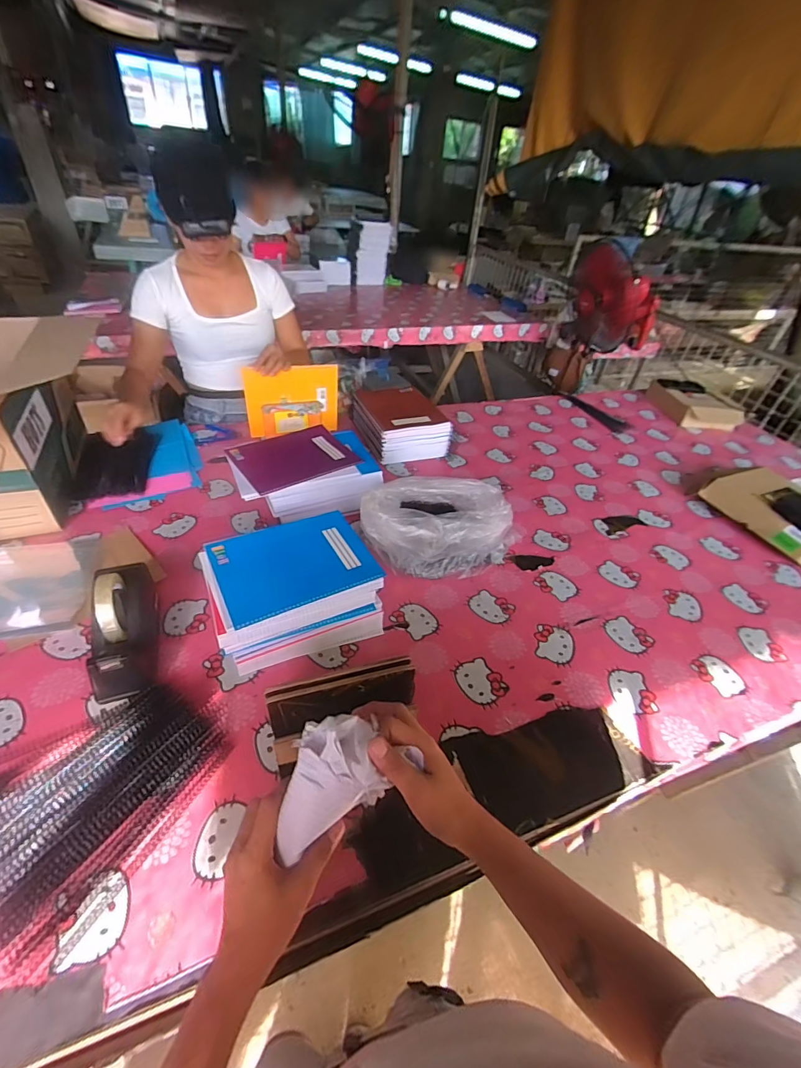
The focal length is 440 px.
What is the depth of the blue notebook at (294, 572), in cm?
75.3
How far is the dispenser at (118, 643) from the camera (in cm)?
68.6
